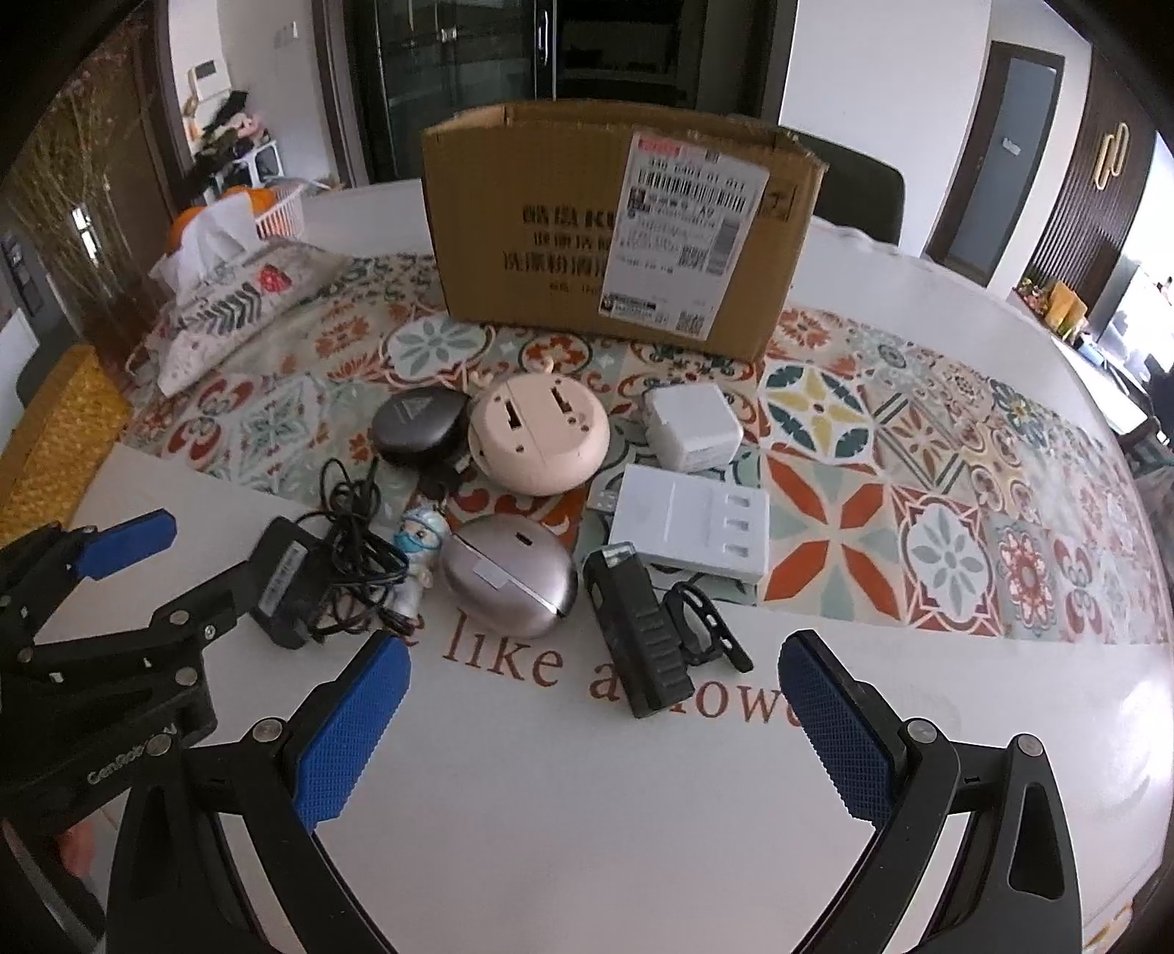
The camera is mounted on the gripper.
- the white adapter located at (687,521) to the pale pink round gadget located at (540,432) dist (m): 0.082
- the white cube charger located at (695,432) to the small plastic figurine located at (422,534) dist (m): 0.143
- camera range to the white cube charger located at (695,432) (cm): 22.6
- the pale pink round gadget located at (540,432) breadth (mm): 71
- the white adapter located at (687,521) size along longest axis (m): 0.076
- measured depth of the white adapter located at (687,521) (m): 0.212
